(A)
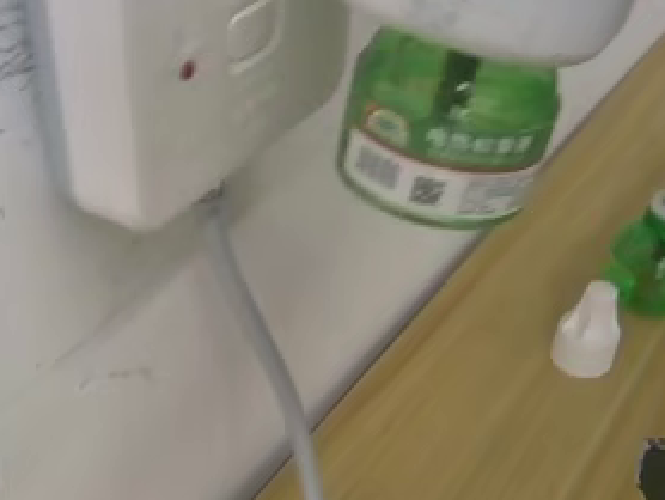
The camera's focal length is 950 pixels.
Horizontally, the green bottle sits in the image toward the right.
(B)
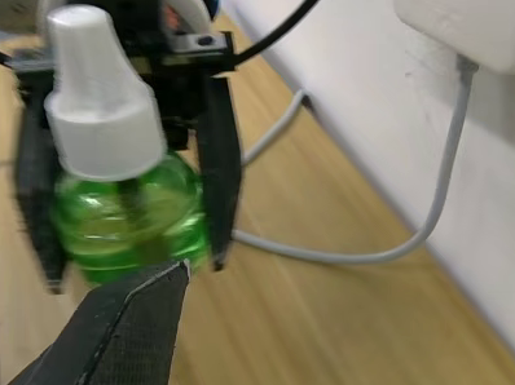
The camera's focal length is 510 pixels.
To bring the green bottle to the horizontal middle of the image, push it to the right.
